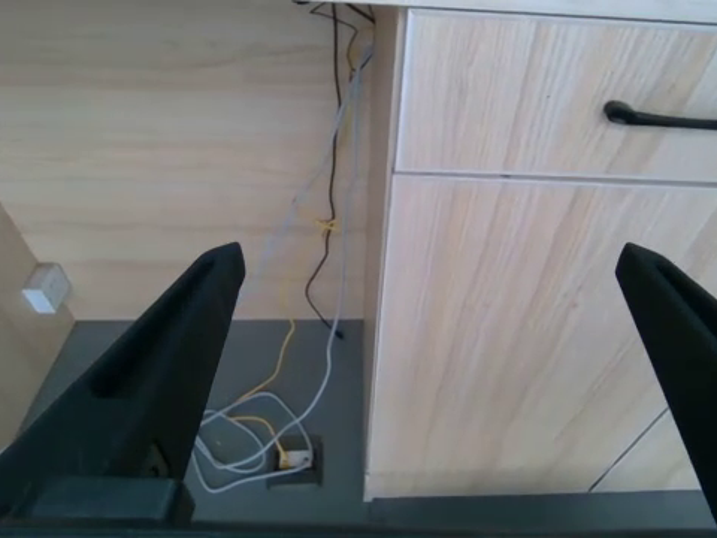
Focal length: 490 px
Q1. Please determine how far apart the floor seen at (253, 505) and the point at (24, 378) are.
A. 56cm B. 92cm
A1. A

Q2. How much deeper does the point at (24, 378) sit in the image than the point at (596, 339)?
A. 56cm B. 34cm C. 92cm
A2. A

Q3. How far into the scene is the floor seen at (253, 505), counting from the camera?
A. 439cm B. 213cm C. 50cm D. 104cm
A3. D

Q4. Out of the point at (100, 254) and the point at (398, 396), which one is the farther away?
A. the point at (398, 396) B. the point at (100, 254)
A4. B

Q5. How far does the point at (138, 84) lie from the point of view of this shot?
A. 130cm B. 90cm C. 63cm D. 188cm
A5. B

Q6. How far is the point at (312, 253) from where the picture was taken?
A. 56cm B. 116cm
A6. B

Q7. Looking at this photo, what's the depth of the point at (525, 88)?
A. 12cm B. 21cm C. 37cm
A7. C

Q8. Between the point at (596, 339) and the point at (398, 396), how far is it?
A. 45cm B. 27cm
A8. B

